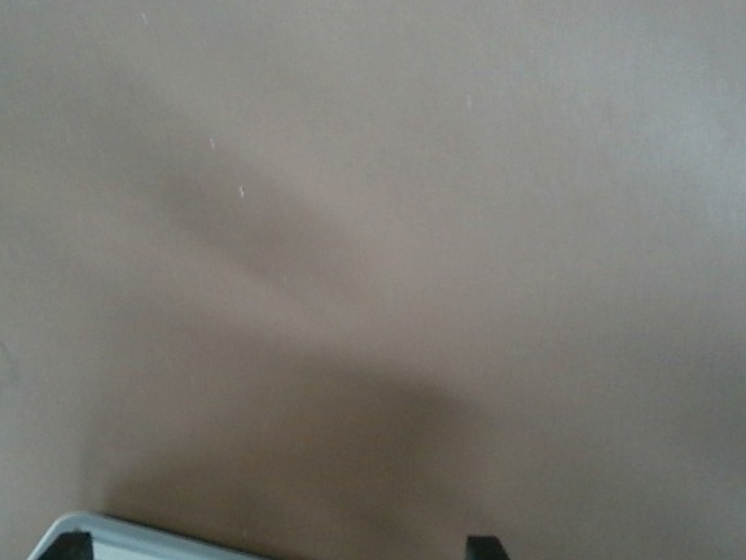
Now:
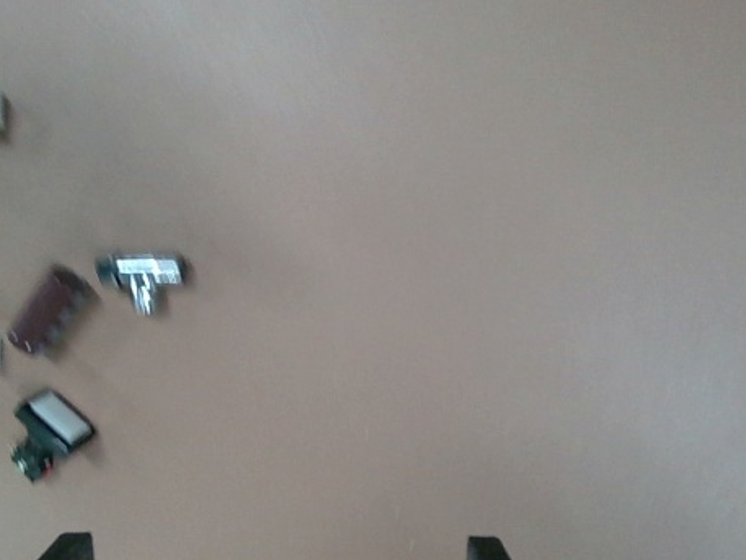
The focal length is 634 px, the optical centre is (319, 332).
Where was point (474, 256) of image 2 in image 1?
out of view
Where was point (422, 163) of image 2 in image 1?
out of view
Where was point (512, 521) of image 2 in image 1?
[377, 128]
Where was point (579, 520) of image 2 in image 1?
[476, 108]
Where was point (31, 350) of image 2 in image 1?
out of view
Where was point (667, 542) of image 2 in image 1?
[610, 124]
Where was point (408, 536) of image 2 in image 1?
[232, 178]
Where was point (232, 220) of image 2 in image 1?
out of view
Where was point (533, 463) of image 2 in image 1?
[398, 22]
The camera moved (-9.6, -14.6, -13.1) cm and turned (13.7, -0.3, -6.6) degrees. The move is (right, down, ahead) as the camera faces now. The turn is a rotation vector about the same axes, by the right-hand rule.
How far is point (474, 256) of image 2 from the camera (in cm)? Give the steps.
In image 1: out of view, so can't triangulate
Depth ≈ 40.5 cm
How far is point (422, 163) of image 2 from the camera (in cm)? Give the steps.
In image 1: out of view, so can't triangulate
Depth ≈ 40.3 cm
